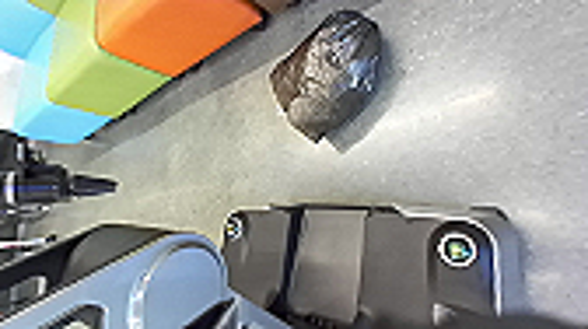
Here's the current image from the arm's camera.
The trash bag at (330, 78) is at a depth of 0.863 m.
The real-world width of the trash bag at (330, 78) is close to 0.333 m.
